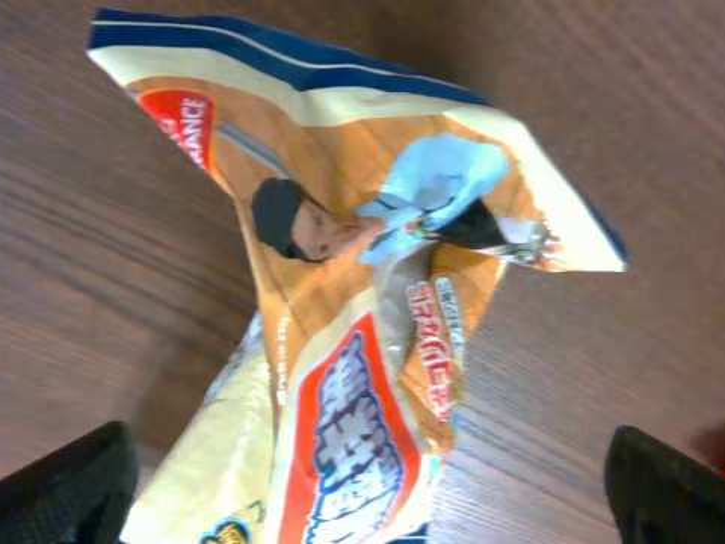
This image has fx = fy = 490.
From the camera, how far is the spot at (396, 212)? Close to 10.2 centimetres.
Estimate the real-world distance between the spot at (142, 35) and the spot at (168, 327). It's about 11.3 centimetres.
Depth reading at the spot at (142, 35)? That's 9.2 centimetres.
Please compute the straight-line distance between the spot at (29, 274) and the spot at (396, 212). That's roughly 13.6 centimetres.
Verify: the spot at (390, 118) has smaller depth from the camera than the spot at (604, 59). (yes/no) Yes
